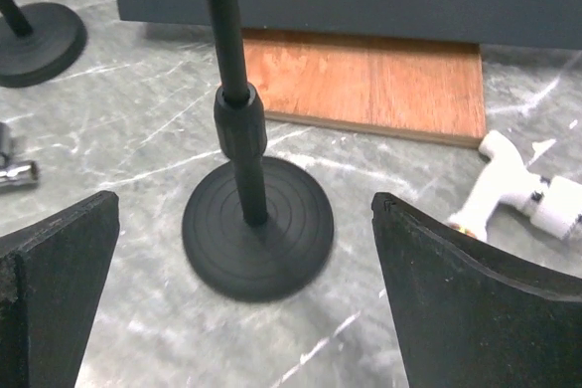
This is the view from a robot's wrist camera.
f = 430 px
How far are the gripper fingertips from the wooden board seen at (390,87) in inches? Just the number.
10.0
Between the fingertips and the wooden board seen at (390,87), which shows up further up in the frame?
the wooden board seen at (390,87)
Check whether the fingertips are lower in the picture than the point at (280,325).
no
